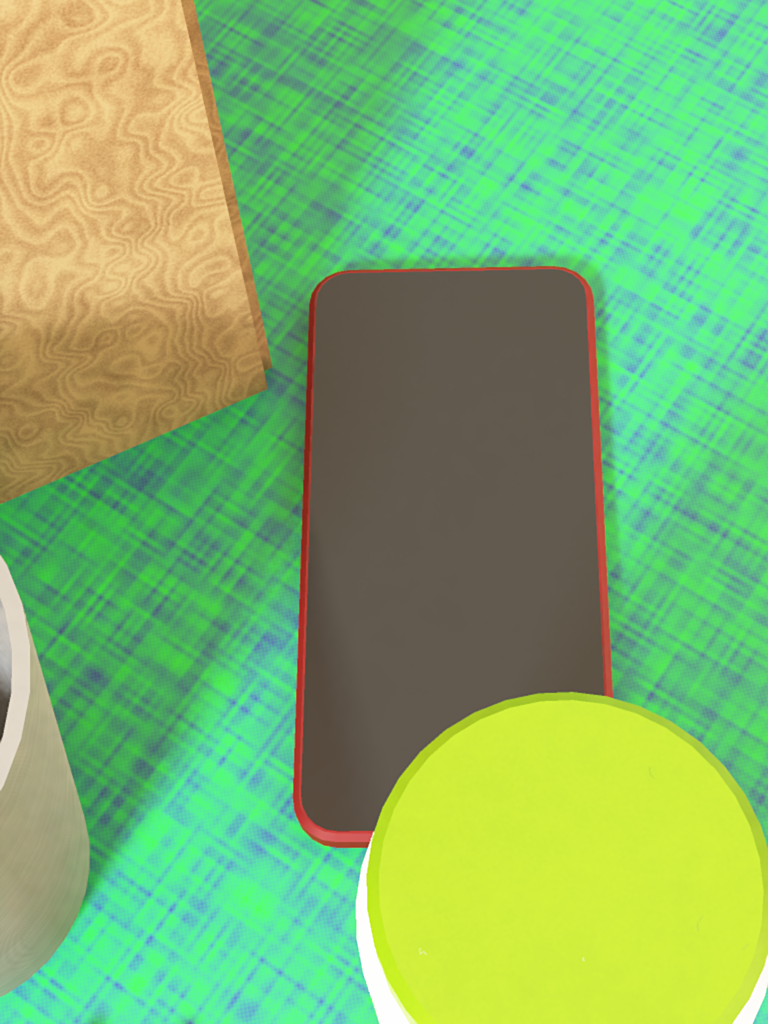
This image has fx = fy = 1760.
Is the surface at column 434, row 316 at less than 26 cm from the camera?
Answer: No.
Work out how far the phone at column 441, row 520 is from the surface at column 434, row 316. Roughly is fine. Use a full sentence.
Answer: The estimated distance from the surface at column 434, row 316 to the phone at column 441, row 520 is 6 cm.
Which one is closer up, the surface at column 63, row 47 or the surface at column 518, row 492? Use a full sentence.
Answer: Of the surface at column 63, row 47 and the surface at column 518, row 492, the one in front from the camera's view is the surface at column 63, row 47.
